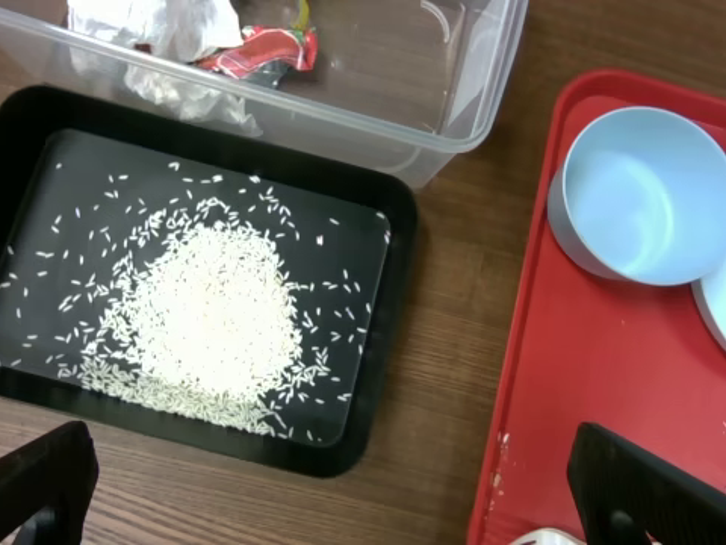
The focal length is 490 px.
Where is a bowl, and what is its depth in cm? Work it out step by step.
Position in the image: (643, 196)
Edge pixels: (632, 280), (659, 109)
Apparent size = sqrt((659 - 632)^2 + (280 - 109)^2) = 173 px
Actual size ≈ 11.6 cm
Depth = focal length * actual size / apparent size = 490 * 11.6 / 173 = 32.9 cm
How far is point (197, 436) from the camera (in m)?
0.308
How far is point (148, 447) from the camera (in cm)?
31.3
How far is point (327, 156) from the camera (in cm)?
31.9
